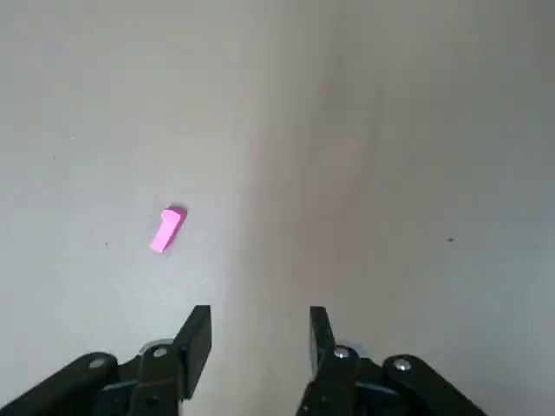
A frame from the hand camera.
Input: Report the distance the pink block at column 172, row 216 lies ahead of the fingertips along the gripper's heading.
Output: 12.3 centimetres
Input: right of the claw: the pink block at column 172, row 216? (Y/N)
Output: N
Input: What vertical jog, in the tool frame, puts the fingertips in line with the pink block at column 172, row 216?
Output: 3.2 centimetres up
